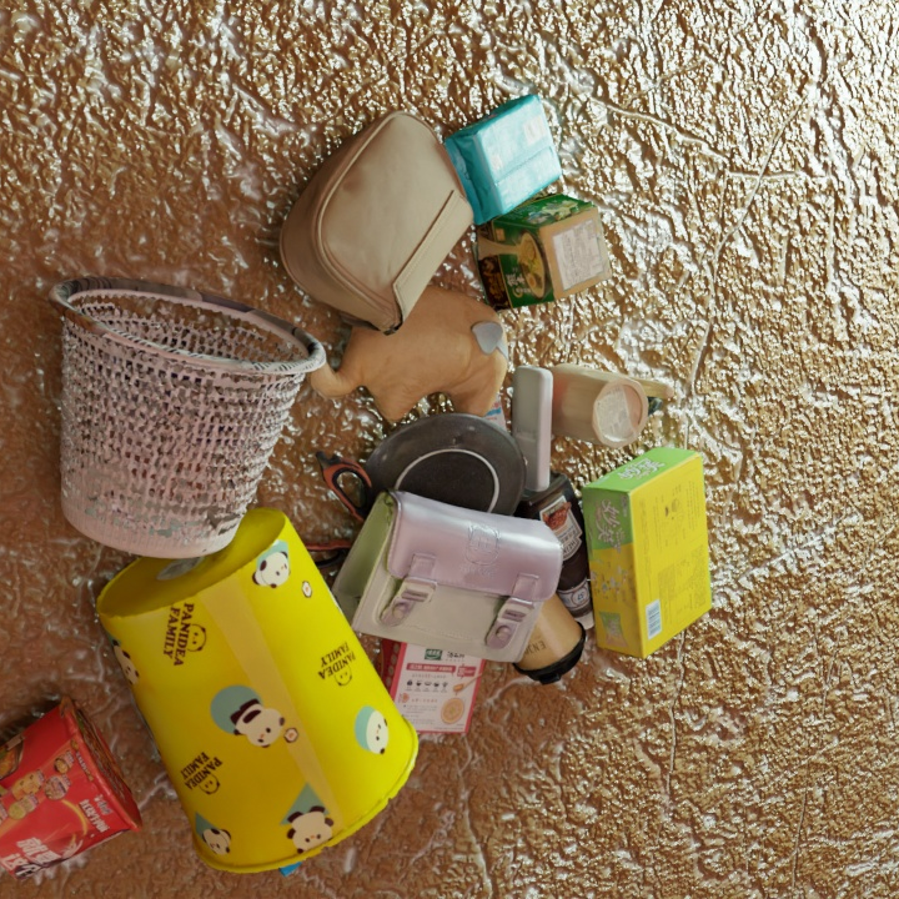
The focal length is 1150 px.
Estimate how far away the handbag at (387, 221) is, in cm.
108.3
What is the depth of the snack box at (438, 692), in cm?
125.3
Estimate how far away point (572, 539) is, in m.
1.30
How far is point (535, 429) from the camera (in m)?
1.25
